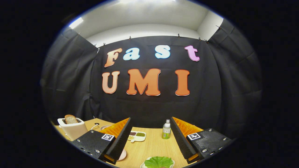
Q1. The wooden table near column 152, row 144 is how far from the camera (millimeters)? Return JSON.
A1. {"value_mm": 365}

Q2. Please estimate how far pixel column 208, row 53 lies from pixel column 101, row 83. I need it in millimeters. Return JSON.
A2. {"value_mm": 1659}

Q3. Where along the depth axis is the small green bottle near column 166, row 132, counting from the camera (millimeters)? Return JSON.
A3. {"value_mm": 425}

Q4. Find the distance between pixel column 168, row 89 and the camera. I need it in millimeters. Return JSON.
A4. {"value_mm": 791}

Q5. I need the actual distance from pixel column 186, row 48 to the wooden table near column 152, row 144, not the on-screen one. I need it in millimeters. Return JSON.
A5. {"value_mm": 1227}

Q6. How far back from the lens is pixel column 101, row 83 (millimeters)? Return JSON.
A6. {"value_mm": 964}

